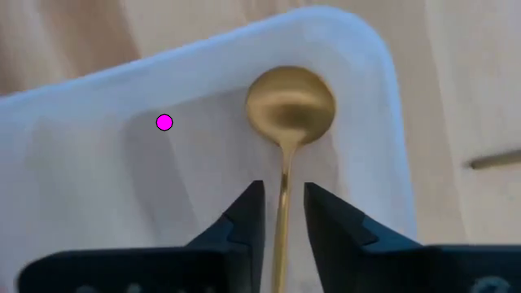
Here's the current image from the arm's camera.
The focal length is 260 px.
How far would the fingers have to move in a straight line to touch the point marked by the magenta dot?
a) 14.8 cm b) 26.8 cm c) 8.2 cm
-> c
